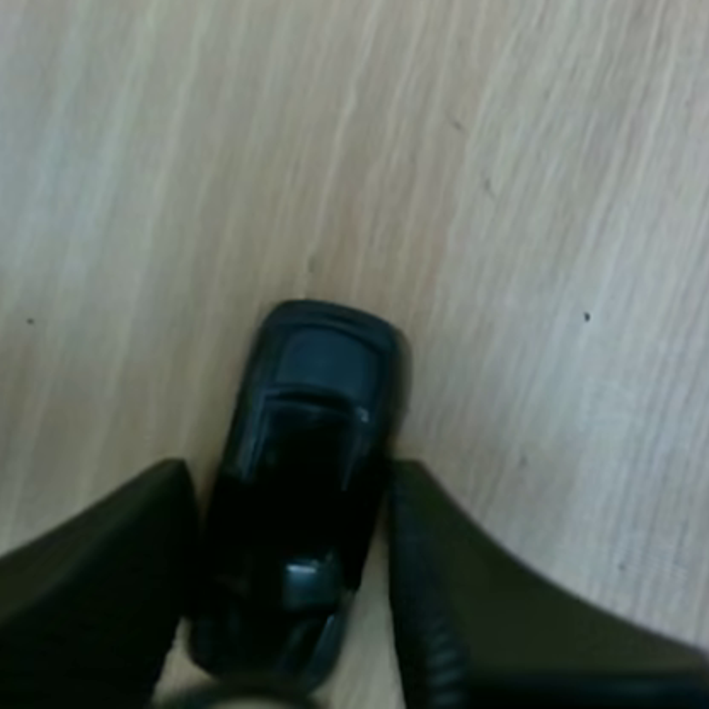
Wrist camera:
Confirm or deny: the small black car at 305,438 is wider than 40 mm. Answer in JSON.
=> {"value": false}
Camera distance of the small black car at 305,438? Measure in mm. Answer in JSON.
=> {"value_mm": 108}
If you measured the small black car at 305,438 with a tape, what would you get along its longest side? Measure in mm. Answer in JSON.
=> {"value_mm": 60}
